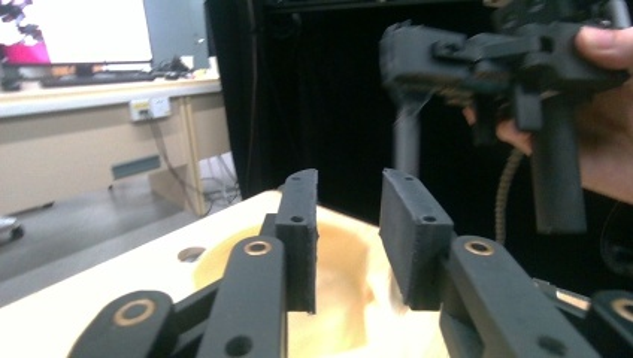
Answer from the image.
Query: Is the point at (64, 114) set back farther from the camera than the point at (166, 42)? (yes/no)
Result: No
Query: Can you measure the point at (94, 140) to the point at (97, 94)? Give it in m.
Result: 0.19
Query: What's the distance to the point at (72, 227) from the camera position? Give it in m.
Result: 1.68
